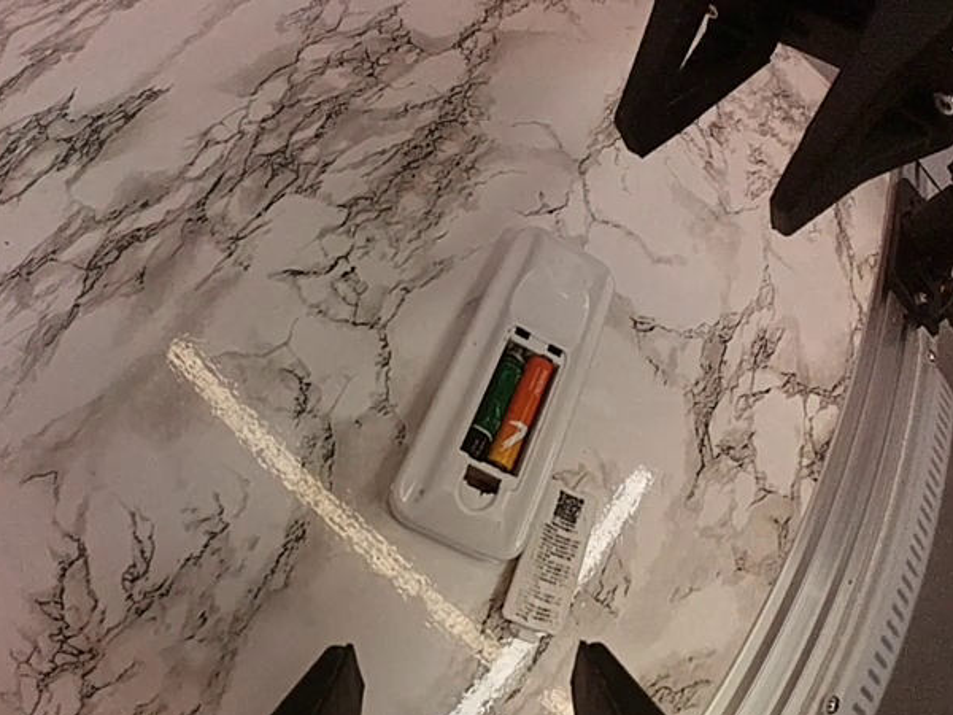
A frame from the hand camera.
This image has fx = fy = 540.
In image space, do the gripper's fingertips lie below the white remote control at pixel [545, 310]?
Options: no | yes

yes

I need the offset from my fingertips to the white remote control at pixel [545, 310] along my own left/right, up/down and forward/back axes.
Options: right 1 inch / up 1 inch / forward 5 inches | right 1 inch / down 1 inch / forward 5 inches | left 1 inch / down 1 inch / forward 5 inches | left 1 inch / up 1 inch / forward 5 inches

right 1 inch / up 1 inch / forward 5 inches

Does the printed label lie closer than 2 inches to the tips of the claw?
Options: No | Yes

No

